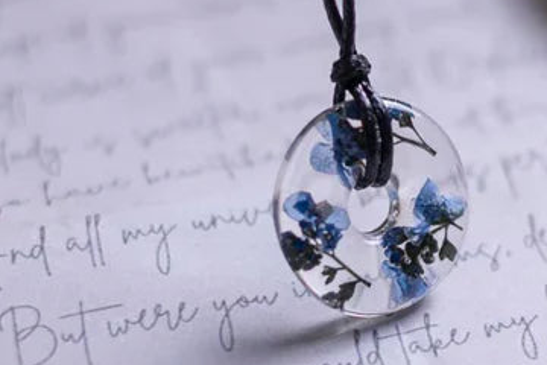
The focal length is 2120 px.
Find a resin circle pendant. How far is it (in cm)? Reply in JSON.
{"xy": [371, 221], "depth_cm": 27.1}
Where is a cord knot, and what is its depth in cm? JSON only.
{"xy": [366, 117], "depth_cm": 26.4}
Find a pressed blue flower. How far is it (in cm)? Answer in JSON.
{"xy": [338, 149], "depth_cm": 26.5}
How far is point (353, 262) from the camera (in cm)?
27.0
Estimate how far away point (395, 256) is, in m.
0.269
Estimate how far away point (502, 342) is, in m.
0.272
